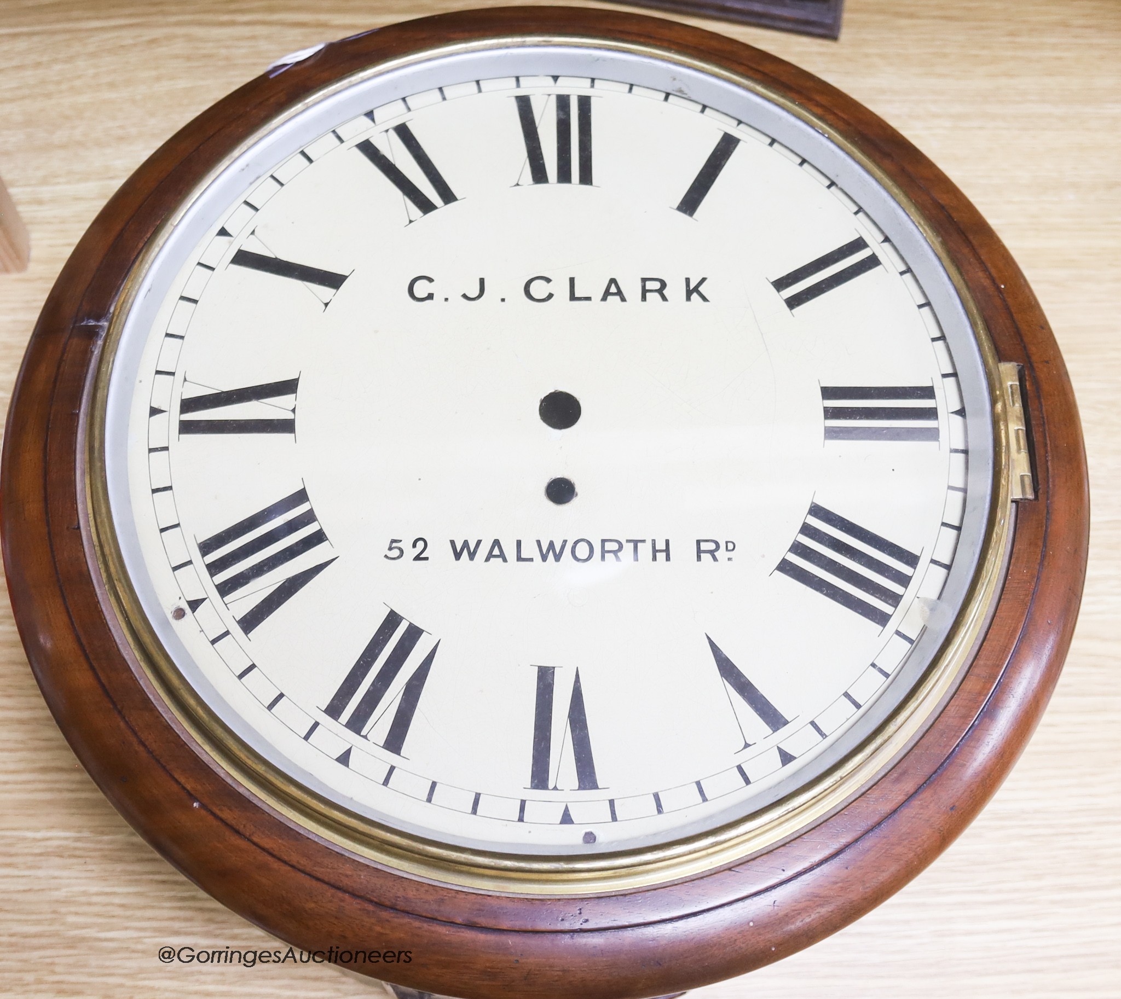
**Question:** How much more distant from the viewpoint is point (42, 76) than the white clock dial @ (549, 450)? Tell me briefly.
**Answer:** Roughly 3.9 inches.

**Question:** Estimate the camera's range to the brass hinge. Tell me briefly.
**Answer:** Somewhere near 21.1 inches.

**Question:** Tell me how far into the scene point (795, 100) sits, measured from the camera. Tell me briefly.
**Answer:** Approximately 23.1 inches.

